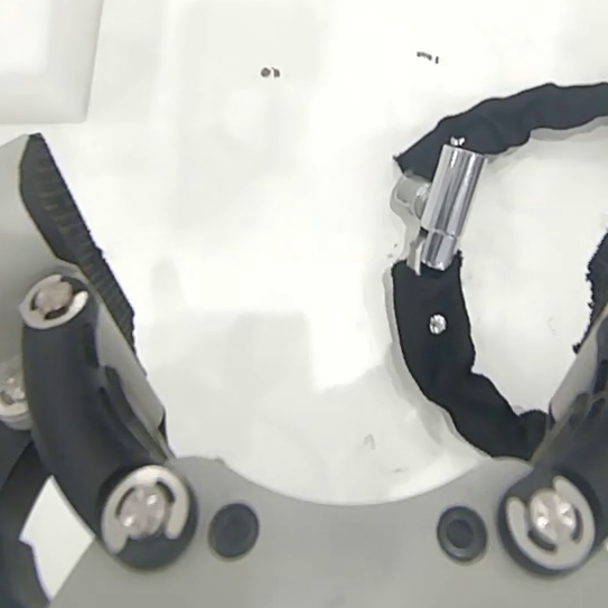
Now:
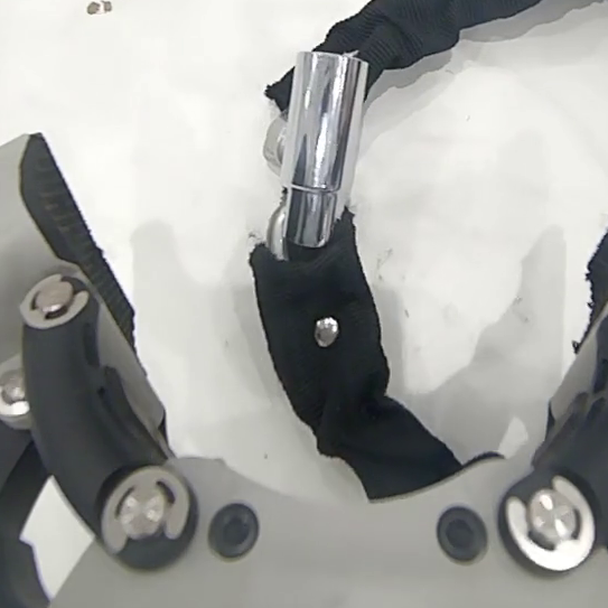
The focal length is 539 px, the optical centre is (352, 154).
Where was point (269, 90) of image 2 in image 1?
[396, 157]
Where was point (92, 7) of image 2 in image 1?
[264, 71]
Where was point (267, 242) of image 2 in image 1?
[408, 262]
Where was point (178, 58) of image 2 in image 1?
[328, 121]
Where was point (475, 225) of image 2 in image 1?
[526, 266]
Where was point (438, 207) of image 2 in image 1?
[503, 251]
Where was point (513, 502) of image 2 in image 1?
on the gripper
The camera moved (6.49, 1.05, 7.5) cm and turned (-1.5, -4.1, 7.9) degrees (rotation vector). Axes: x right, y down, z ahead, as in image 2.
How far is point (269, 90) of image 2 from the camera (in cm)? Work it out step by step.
Match in image 1: (396, 157)
Lens distortion: small
With the camera's turn undone = (396, 157) rotated by (1.5, 4.1, -7.9) degrees = (434, 134)
Shift in x = 434 − 269 = 165 px
Pixels from centre = 434 − 352 = 82 px
Depth = (focal length × move right − pixels from centre × move ahead) / shift = (539 × 6.49 − 82 × 7.5) / 165 = (3498.11 − 615) / 165 = 2883.11 / 165 = 17.5 cm
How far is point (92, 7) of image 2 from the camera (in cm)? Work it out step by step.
Match in image 1: (264, 71)
Lens distortion: small
With the camera's turn undone = (264, 71) rotated by (1.5, 4.1, -7.9) degrees = (291, 68)
Shift in x = 291 − 92 = 199 px
Pixels from centre = 291 − 352 = -61 px
Depth = (focal length × move right − pixels from centre × move ahead) / shift = (539 × 6.49 − (-61) × 7.5) / 199 = (3498.11 − (-457.5)) / 199 = 3955.61 / 199 = 19.9 cm
